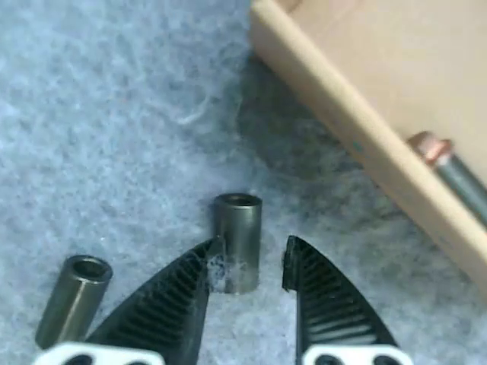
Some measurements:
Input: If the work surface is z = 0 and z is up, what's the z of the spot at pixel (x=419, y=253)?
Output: approx. 0.0 inches
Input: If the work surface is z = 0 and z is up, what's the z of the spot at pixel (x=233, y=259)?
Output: approx. 0.9 inches
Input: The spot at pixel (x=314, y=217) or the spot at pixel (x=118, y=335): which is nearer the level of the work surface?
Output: the spot at pixel (x=314, y=217)
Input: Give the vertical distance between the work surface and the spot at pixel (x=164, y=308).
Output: approx. 1.9 inches
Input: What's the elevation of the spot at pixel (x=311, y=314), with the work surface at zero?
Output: approx. 2.0 inches
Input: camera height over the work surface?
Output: approx. 5.2 inches
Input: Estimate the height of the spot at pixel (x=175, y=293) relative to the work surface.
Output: approx. 1.7 inches
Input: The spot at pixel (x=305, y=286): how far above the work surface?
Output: approx. 1.6 inches
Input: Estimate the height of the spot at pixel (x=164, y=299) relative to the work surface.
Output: approx. 1.8 inches
